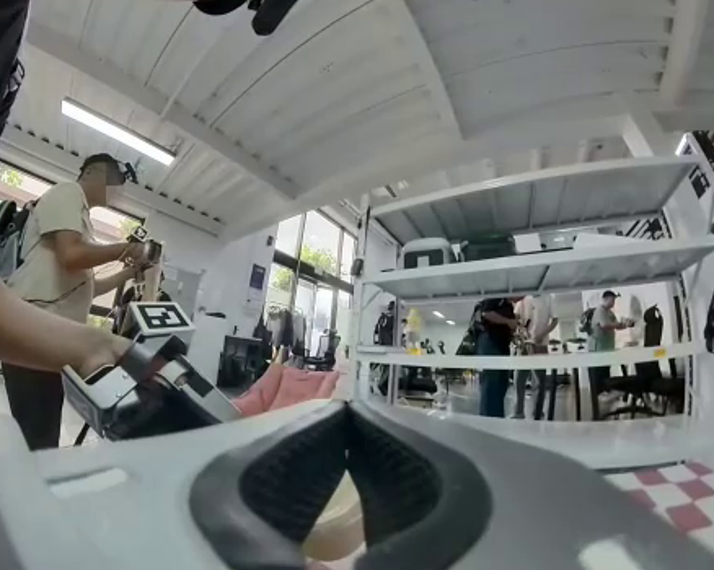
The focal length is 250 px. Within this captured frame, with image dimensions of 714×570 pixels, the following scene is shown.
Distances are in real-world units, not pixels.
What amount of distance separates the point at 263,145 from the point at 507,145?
2412 millimetres

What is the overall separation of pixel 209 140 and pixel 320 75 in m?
1.35

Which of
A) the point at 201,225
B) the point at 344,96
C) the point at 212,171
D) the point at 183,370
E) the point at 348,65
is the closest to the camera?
the point at 183,370

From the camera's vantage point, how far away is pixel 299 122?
2068mm

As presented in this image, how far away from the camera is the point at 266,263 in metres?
5.17

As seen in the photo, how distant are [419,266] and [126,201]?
4.53 metres

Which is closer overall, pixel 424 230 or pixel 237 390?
pixel 424 230

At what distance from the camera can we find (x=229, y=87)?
1621 mm

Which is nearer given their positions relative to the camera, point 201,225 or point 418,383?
point 418,383

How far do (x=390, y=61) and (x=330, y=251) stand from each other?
4.94m

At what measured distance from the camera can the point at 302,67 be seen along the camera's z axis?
1496 millimetres

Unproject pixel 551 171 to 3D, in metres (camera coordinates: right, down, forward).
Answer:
(0.976, -0.557, 0.982)

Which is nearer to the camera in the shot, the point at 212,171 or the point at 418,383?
the point at 418,383

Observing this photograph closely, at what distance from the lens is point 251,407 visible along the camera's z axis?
1.73 meters

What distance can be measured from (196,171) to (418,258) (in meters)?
3.16

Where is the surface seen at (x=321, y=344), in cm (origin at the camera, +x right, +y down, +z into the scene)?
(-84.2, 144.4, 583.3)

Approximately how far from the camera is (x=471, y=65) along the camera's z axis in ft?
4.48

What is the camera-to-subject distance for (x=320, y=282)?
235.75 inches

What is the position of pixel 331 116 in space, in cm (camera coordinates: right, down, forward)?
(-22.4, -155.2, 198.7)

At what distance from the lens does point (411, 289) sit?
154.4 cm

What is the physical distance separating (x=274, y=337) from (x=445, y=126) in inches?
193.82

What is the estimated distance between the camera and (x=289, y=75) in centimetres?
156.8

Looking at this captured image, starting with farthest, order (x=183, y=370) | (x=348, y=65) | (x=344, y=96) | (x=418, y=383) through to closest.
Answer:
1. (x=418, y=383)
2. (x=344, y=96)
3. (x=348, y=65)
4. (x=183, y=370)
